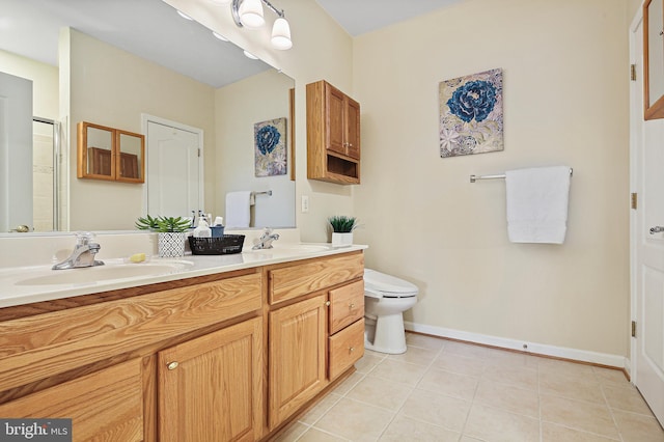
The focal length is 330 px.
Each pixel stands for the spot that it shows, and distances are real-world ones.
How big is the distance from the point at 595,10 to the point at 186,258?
2792 mm

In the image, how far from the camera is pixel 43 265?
3.55 feet

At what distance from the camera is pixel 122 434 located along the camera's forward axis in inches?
31.9

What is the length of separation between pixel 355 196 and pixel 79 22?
216 cm

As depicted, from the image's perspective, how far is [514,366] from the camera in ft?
6.81

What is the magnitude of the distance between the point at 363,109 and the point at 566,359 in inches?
94.7

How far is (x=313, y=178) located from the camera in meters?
2.36

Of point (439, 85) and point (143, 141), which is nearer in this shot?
point (143, 141)

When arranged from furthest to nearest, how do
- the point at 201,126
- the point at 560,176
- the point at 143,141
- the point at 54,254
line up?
the point at 560,176 > the point at 201,126 > the point at 143,141 > the point at 54,254

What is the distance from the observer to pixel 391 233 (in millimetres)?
2771

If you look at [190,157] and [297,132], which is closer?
[190,157]

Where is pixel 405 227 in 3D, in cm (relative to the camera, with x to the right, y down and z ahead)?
(61, 6, 271)

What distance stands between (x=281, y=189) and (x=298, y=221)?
27 cm

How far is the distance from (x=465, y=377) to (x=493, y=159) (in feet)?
4.87

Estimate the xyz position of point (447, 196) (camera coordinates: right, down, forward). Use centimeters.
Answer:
(89, -19, 253)

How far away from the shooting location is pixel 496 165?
2.35m

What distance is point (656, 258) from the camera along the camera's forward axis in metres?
1.55

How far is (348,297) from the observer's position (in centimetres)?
182

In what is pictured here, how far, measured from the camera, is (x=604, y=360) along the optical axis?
6.72 feet

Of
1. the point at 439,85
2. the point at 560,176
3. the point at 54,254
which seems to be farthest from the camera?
the point at 439,85

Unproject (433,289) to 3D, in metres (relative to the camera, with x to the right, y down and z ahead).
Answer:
(0.80, 0.55, 2.60)

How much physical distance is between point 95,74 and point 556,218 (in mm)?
2505

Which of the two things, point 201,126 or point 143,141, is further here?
point 201,126
